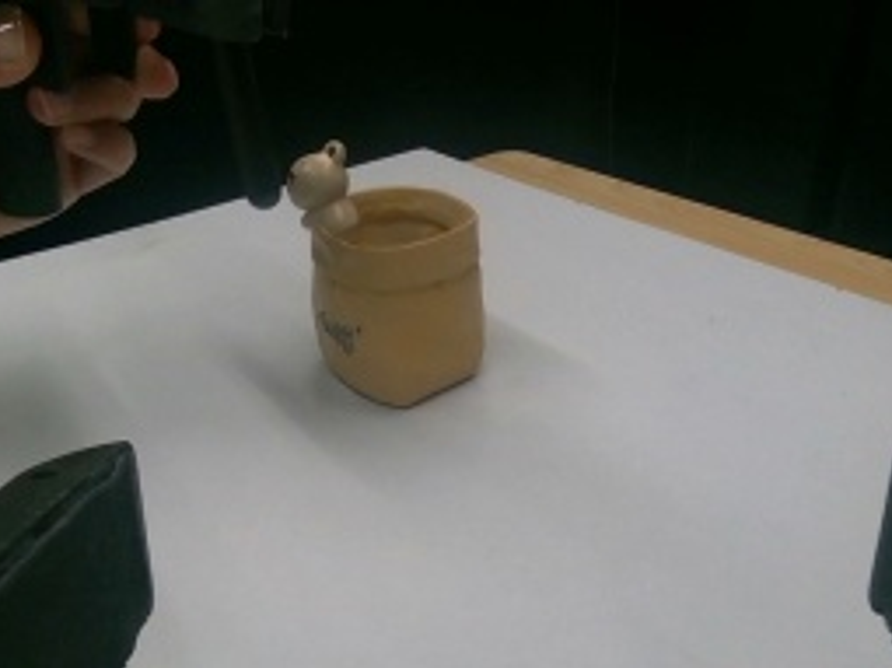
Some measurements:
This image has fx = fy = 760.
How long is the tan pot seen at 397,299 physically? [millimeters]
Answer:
105 millimeters
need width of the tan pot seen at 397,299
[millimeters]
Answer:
75 millimeters
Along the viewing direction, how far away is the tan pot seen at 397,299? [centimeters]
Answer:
31.4 centimeters
